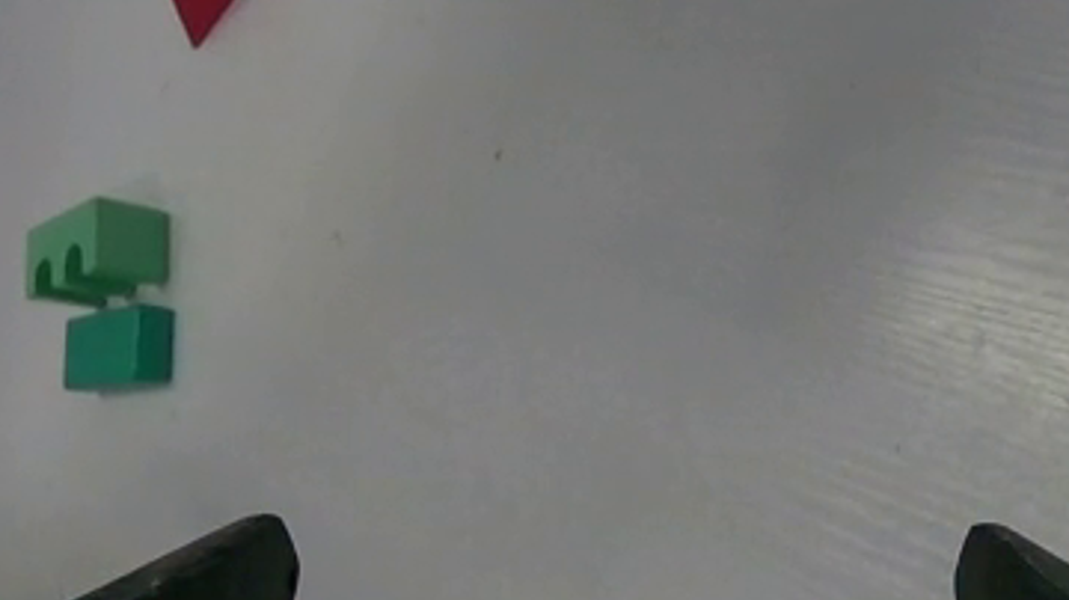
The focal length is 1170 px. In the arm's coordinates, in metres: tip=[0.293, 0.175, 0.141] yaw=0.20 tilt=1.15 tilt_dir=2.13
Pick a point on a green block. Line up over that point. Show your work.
Green block: at (99, 250)
Spot straight below the gripper: (1006, 561)
Offset right in the image ≈ -0.335 m
Offset up in the image ≈ 0.117 m
Image right, in the arm's axes = (cos(yaw), sin(yaw)) = (cos(0.20), sin(0.20)) = (0.980, 0.199)
Image up, in the arm's axes = (-sin(yaw), cos(yaw)) = (-0.199, 0.980)
Move = offset right × image right + offset up × image up = -0.335 × (0.980, 0.199) + 0.117 × (-0.199, 0.980) = (-0.352, 0.048) m
New position = tip + move = (0.293, 0.175) + (-0.352, 0.048) = (-0.059, 0.223) m
Length of the move = √((-0.352)² + 0.048²) = 0.355 m
Already lined up (within 0.02 m)? 0.355 ≥ 0.02, so no
